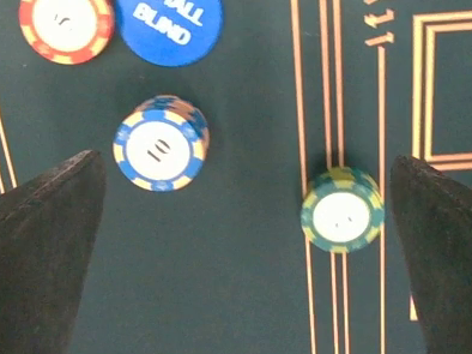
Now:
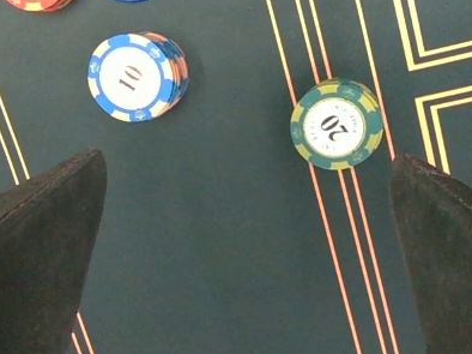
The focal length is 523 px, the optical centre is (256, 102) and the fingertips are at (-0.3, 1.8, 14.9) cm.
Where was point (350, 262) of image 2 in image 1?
[326, 334]
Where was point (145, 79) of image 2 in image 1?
[173, 153]
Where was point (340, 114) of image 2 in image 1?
[349, 206]
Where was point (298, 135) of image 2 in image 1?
[308, 218]
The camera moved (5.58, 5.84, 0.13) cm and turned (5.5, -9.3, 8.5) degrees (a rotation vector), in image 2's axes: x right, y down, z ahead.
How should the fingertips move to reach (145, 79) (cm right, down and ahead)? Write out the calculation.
Same point in image 1: (173, 153)
Lens distortion: small
Corrected for the turn = (173, 153) rotated by (-5.5, 9.3, -8.5) degrees = (270, 209)
Disparity in y = 209 - 79 = 130 px
Pixels from centre = 209 - 102 = 107 px
Depth = (focal length * move down - pixels from centre * move ahead) / disparity = (523 * 5.84 - 107 * 0.13) / 130 = (3054.32 - 13.91) / 130 = 3040.41 / 130 = 23.4 cm
Right of the camera = (x - centre x) * depth / focal length = (145 - 256) * 23.4 / 523 = -5.0 cm
Down from the camera = (y - centre y) * depth / focal length = (79 - 102) * 23.4 / 523 = -1.0 cm
From the fingertips = (right, down, depth) - fingertips = (-5.0, -1.0, 23.4) - (-0.3, 1.8, 14.9) = (-4.7, -2.8, 8.5) cm
Would the fingertips close on that exact spot? no
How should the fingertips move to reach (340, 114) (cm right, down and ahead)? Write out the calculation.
Same point in image 1: (349, 206)
Lens distortion: small
Corrected for the turn = (349, 206) rotated by (-5.5, 9.3, -8.5) degrees = (463, 243)
Disparity in y = 243 - 114 = 129 px
Pixels from centre = 243 - 102 = 141 px
Depth = (focal length * move down - pixels from centre * move ahead) / disparity = (523 * 5.84 - 141 * 0.13) / 129 = (3054.32 - 18.33) / 129 = 3035.99 / 129 = 23.5 cm
Right of the camera = (x - centre x) * depth / focal length = (340 - 256) * 23.5 / 523 = 3.8 cm
Down from the camera = (y - centre y) * depth / focal length = (114 - 102) * 23.5 / 523 = 0.5 cm
From the fingertips = (right, down, depth) - fingertips = (3.8, 0.5, 23.5) - (-0.3, 1.8, 14.9) = (4.1, -1.3, 8.6) cm
Would the fingertips close on that exact spot? no
